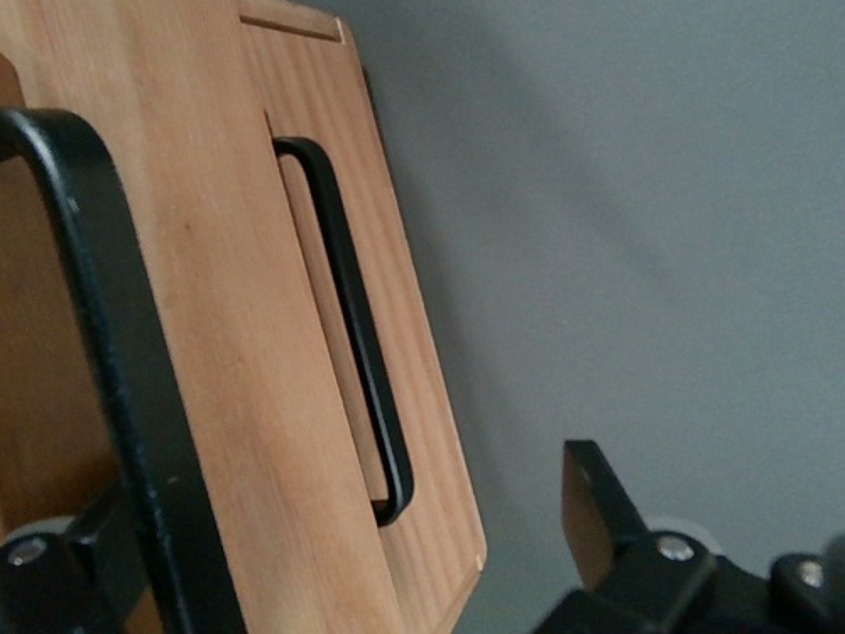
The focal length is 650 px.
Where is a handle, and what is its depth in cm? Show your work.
Location: (316, 164)
Edges: (298, 137), (400, 511)
Size in the image = √((400 − 298)² + (511 − 137)²) = 388 px
True size ≈ 16.2 cm
Depth = focal length × true size / size in the image = 650 × 16.2 / 388 = 27.1 cm
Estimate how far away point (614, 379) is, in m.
0.356
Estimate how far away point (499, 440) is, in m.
0.391
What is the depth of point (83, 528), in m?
0.109
